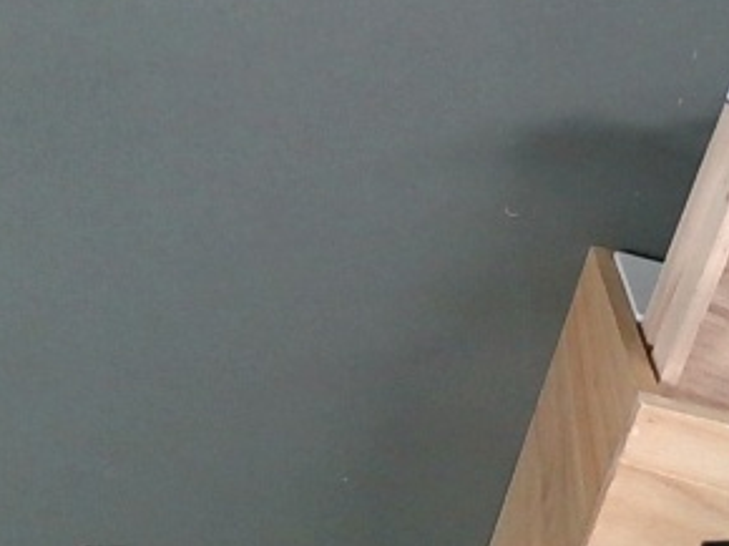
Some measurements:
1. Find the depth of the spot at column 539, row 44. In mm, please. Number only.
573
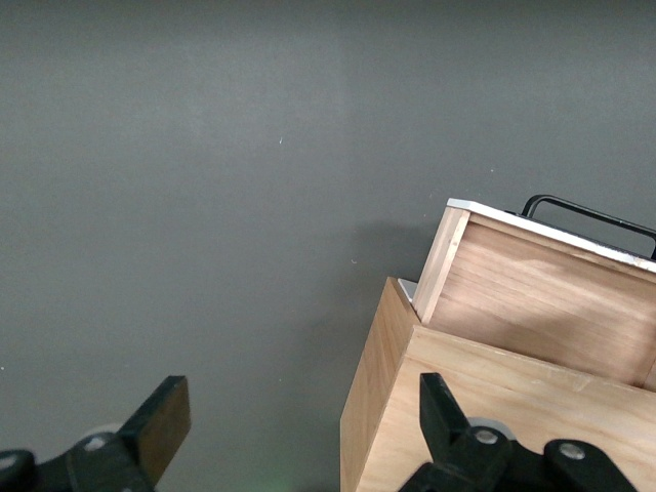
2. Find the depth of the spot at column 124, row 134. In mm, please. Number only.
565
